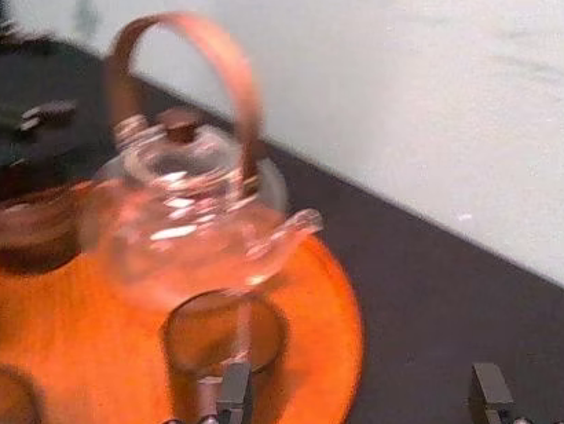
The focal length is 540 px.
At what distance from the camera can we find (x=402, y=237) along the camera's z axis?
479 mm

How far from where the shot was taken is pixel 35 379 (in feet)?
1.102

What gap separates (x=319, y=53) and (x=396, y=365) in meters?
0.322

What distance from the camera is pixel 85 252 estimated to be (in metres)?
0.382

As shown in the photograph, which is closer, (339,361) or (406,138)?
(339,361)

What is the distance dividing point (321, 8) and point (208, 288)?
302 mm

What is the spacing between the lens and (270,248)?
36.0 cm

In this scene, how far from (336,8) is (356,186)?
173 mm

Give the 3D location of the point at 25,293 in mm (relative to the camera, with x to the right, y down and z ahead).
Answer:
(-178, 57, 399)

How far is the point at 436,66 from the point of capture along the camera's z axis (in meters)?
0.448

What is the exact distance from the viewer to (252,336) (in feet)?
1.057

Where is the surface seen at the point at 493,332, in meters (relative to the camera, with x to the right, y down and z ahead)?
(0.154, 0.088, 0.381)

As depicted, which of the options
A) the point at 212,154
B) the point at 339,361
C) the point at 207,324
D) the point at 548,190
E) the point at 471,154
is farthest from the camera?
the point at 471,154

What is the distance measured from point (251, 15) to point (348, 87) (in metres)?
0.148

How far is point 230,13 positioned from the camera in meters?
0.614

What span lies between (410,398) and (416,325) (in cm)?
6.6

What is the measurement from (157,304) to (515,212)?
0.968 ft

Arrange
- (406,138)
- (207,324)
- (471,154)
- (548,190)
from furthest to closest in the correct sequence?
(406,138), (471,154), (548,190), (207,324)

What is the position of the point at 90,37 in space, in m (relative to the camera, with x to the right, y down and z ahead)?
(-0.289, -0.264, 0.858)

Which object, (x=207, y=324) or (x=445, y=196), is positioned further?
(x=445, y=196)

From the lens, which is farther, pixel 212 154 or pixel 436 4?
pixel 436 4

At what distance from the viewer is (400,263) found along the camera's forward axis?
1.467 feet

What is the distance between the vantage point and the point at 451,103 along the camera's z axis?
45.1 cm
